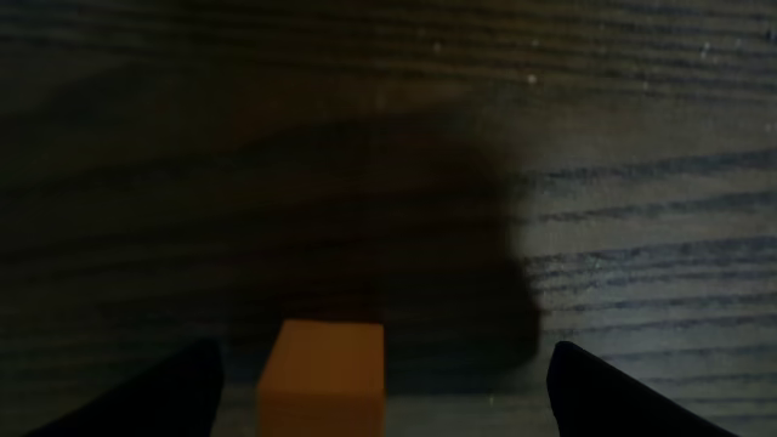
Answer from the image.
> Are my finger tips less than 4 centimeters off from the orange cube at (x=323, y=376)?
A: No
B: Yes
B
